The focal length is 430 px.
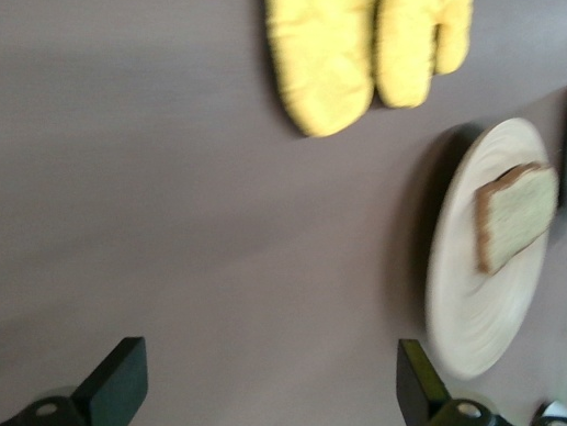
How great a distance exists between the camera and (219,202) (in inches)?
10.84

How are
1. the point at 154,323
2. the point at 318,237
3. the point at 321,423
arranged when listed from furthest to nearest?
the point at 321,423
the point at 318,237
the point at 154,323

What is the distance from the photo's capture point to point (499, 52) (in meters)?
0.500

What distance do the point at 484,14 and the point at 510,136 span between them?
0.140 metres

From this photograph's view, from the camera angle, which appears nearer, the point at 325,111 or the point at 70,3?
the point at 70,3

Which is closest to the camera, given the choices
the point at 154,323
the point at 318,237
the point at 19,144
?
the point at 19,144

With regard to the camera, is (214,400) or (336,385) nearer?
(214,400)

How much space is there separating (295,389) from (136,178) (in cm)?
22.0

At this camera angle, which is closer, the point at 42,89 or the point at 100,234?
the point at 42,89

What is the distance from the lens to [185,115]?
9.85 inches

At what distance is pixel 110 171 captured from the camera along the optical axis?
22.7 cm

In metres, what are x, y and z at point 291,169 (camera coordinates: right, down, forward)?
(0.006, -0.032, 0.311)

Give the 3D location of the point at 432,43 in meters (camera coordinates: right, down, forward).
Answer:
(0.131, -0.149, 0.364)

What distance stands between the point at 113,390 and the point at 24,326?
114mm

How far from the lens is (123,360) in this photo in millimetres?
137

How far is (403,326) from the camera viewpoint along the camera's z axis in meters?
0.450

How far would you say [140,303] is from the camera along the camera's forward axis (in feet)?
0.822

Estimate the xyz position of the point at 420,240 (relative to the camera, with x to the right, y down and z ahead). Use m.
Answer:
(0.145, 0.029, 0.445)

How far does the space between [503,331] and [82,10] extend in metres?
0.601

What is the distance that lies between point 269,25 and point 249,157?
8.7 cm

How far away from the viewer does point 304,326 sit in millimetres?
346

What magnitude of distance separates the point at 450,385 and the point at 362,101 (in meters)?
0.416

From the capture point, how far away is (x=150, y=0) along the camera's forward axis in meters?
0.226
